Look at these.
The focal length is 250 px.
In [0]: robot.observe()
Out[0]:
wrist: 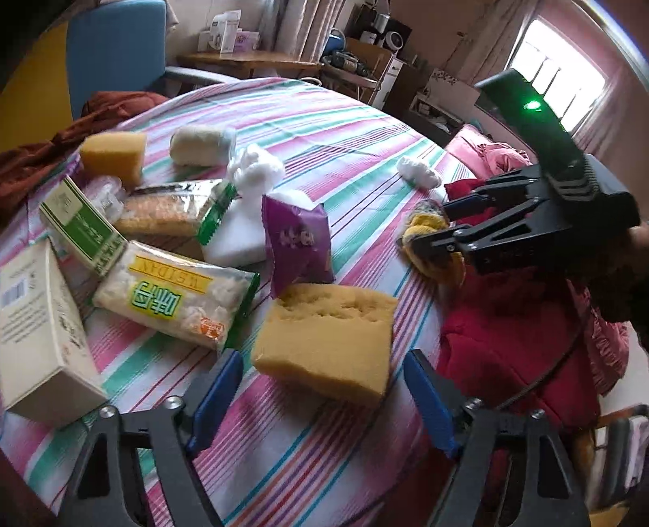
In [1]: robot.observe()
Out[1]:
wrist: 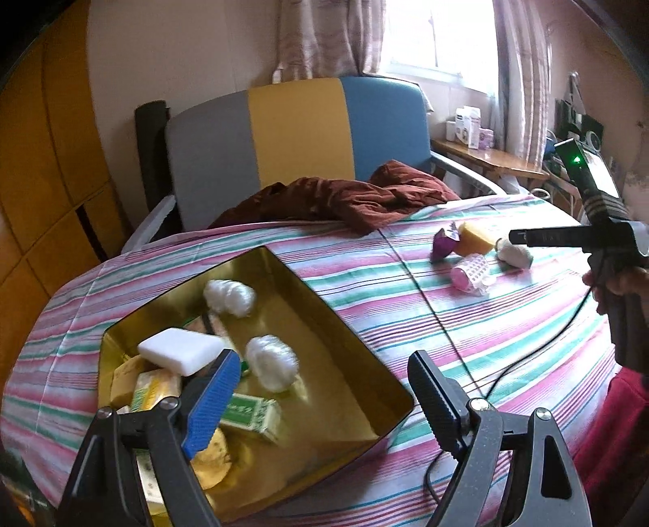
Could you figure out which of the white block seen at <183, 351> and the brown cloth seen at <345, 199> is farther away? brown cloth
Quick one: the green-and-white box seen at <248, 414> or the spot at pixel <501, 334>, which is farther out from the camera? spot at pixel <501, 334>
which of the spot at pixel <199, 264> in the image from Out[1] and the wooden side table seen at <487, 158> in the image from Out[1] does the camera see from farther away wooden side table seen at <487, 158> in the image from Out[1]
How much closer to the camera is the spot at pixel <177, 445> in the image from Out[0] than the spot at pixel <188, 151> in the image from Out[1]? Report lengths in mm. 743
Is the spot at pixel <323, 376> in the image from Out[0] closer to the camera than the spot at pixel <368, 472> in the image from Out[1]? Yes.
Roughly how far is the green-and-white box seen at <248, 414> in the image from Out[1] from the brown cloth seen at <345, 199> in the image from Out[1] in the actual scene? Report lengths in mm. 371
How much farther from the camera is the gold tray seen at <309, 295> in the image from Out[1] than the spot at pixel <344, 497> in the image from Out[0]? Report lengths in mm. 166
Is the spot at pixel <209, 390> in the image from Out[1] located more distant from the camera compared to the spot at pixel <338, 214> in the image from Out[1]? No.
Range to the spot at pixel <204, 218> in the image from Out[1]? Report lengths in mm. 935
